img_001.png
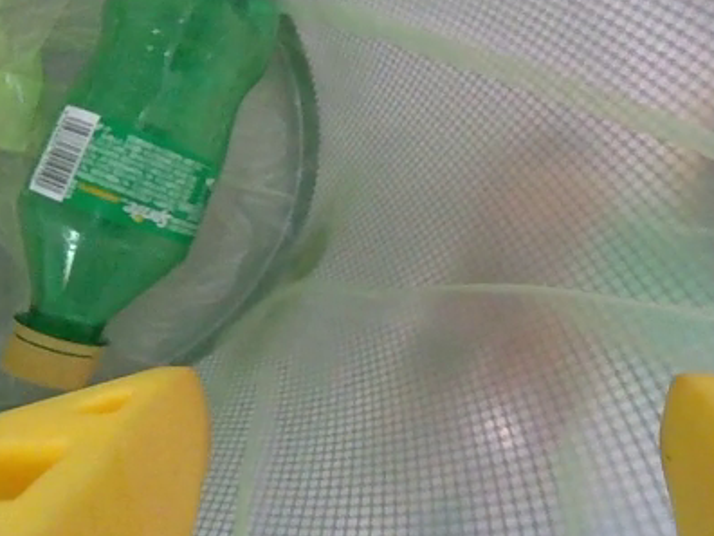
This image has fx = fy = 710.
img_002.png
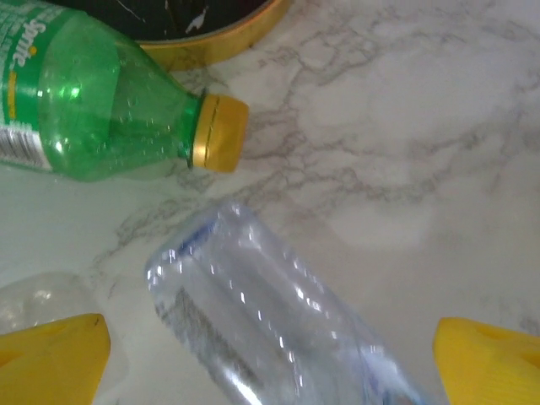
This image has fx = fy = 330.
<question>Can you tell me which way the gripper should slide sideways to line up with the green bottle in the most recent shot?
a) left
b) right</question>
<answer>a</answer>
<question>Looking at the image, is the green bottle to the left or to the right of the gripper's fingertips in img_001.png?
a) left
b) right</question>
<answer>a</answer>
